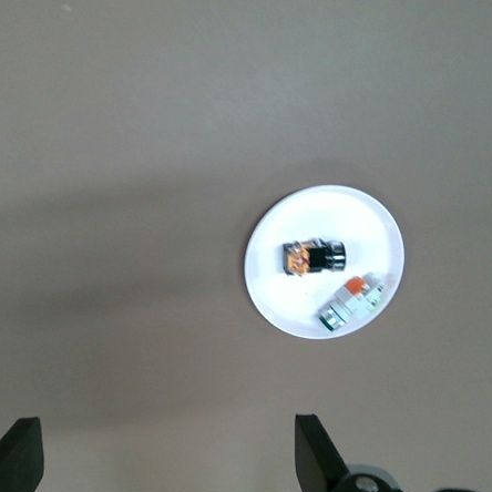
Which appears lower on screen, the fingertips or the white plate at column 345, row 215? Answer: The fingertips are lower in the picture.
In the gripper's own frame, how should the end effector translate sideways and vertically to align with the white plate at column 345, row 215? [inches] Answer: Move 7.3 in right and 3.2 in up.
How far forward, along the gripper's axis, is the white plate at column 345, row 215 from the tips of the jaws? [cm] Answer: It's 34.0 cm.
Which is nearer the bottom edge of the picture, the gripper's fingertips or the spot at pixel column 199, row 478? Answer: The spot at pixel column 199, row 478 is nearer the bottom of the picture than the gripper's fingertips.
